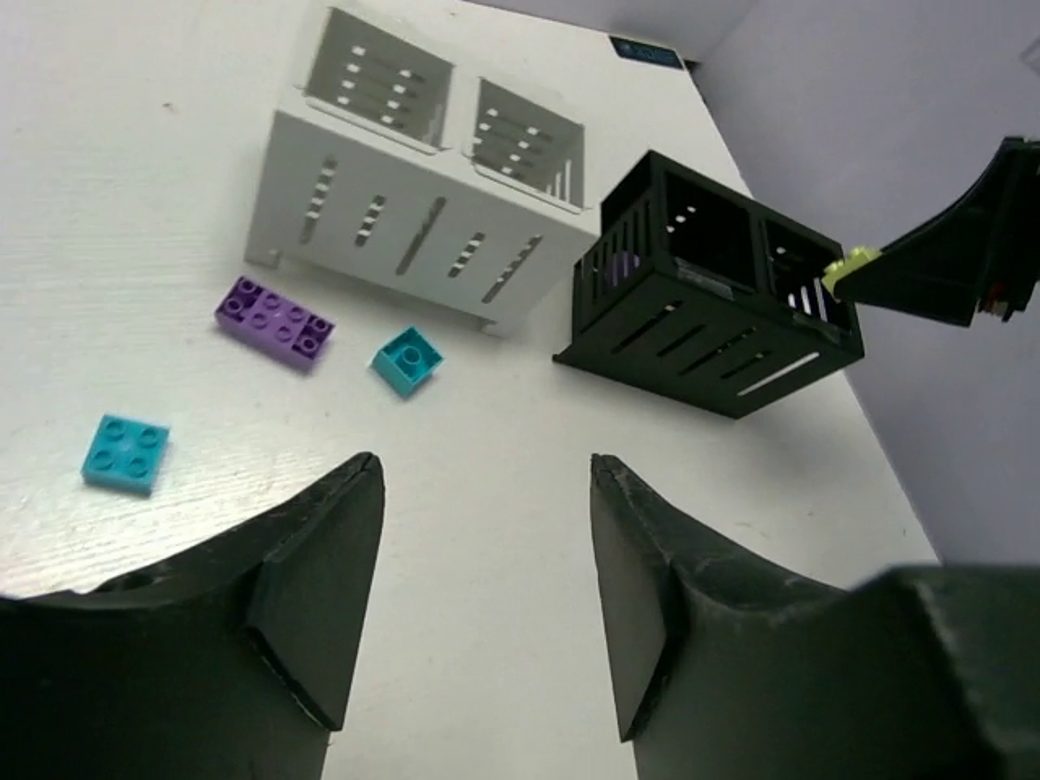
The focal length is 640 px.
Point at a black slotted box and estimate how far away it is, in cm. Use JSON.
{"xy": [706, 309], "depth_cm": 42.1}
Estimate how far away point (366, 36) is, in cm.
36.7
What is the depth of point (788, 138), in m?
0.743
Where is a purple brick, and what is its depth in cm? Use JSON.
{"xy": [262, 317], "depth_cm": 38.0}
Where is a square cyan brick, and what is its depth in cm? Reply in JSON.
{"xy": [127, 447], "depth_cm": 32.1}
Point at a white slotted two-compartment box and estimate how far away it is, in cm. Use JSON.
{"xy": [424, 174], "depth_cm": 34.1}
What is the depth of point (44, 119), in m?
0.387
